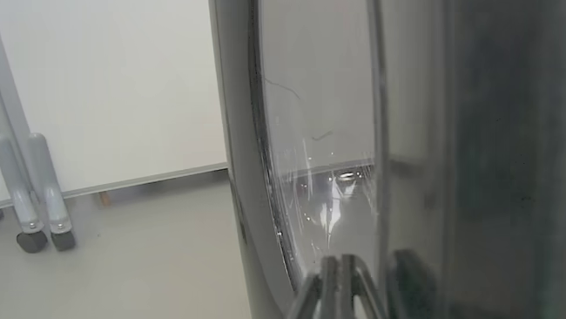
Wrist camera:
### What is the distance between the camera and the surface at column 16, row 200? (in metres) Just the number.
1.116

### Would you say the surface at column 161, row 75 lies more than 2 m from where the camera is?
nope

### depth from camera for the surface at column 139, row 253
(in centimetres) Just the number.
99.0

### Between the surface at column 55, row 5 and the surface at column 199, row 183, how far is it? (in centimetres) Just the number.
56.6

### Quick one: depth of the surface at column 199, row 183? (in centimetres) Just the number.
135.3

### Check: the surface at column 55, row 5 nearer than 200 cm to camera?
yep

